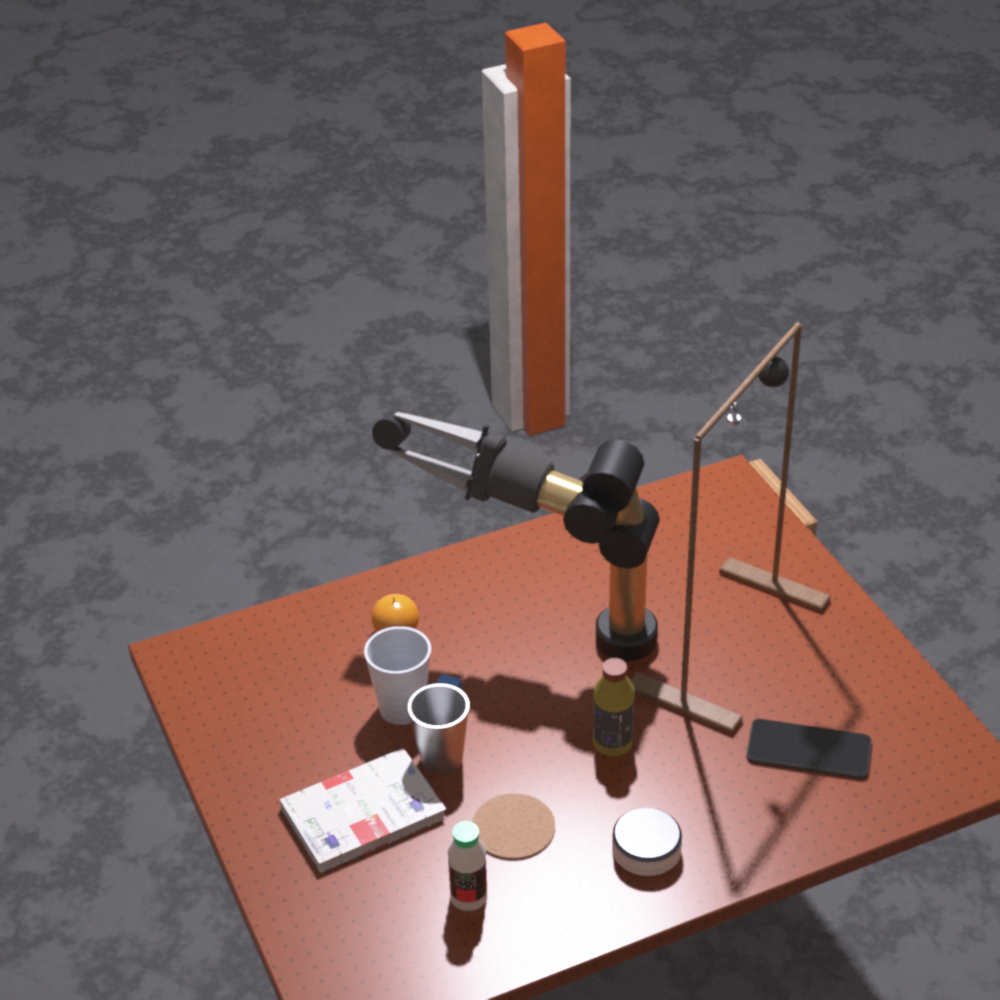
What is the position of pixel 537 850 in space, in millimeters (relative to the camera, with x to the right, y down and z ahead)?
(46, 431, 2353)

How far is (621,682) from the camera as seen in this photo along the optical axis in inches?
94.88

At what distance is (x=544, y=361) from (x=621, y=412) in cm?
26.9

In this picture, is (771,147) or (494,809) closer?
(494,809)

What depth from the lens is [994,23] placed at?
18.865 ft

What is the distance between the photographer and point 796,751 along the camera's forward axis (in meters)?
2.464

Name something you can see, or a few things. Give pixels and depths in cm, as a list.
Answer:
- cup (439, 727): 238.4 cm

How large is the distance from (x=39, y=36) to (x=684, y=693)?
159.42 inches

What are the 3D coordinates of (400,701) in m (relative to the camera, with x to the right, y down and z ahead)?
(-0.129, 0.262, 2.491)

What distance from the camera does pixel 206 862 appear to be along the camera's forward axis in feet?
10.936

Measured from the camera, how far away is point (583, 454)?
4.190m

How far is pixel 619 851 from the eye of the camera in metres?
2.317

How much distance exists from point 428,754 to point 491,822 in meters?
0.120

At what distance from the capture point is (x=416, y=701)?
2.434 metres

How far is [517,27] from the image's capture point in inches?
228.37

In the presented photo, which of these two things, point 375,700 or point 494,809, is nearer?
point 494,809

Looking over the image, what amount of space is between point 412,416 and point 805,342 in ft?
7.107

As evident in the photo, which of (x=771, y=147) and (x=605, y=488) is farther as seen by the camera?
(x=771, y=147)
